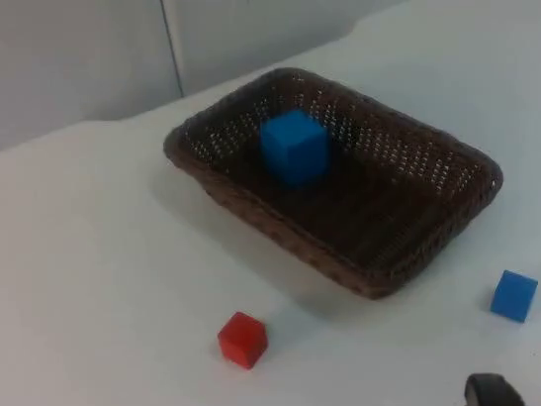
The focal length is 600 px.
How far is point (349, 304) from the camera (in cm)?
53.5
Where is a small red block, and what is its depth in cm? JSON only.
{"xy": [242, 339], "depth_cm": 47.6}
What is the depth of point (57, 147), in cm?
70.1
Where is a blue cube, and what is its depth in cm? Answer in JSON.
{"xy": [515, 291], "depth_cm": 50.9}
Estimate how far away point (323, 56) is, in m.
0.84
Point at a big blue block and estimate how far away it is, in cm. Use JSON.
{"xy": [293, 139], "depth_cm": 58.8}
